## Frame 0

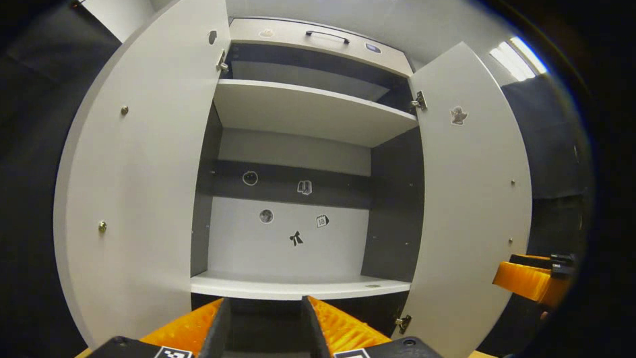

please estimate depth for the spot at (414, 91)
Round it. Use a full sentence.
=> The camera sees the spot at (414, 91) at a depth of 0.43 m.
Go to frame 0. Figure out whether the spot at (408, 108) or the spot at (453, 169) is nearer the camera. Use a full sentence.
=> For the spot at (453, 169) versus the spot at (408, 108), closer to the camera is the spot at (453, 169).
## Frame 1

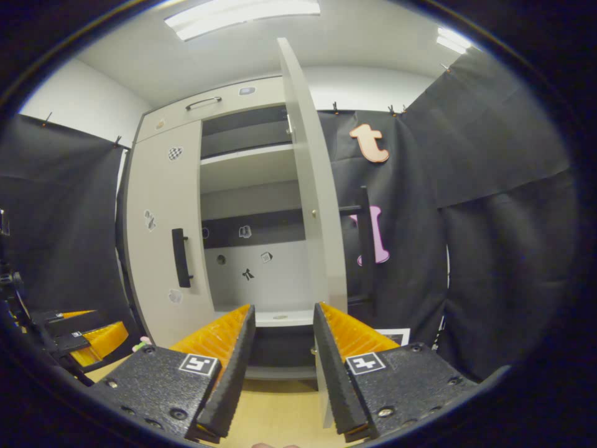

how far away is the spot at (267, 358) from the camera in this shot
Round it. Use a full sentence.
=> The estimated depth of the spot at (267, 358) from the camera is 0.55 m.
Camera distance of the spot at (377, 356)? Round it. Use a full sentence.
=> The image puts the spot at (377, 356) at a depth of 0.06 m.
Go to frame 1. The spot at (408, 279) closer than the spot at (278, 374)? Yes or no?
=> no
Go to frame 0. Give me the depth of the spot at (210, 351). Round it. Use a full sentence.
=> The camera depth at the spot at (210, 351) is 0.06 m.
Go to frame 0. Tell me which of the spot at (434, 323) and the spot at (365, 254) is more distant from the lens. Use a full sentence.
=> As for the spot at (434, 323) and the spot at (365, 254), the farther away is the spot at (365, 254).
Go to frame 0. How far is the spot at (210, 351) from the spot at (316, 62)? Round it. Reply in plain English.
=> Straight-line distance, the spot at (210, 351) to the spot at (316, 62): 0.58 m.
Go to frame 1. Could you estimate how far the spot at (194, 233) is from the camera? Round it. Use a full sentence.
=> The distance between the lens and the spot at (194, 233) is 0.40 m.
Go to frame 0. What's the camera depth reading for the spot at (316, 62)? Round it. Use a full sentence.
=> The depth of the spot at (316, 62) is 0.46 m.
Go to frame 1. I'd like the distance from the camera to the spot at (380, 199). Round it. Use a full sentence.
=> Looking through the camera, the spot at (380, 199) is about 0.92 m away.
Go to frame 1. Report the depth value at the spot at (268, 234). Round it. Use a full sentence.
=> The camera depth at the spot at (268, 234) is 0.64 m.
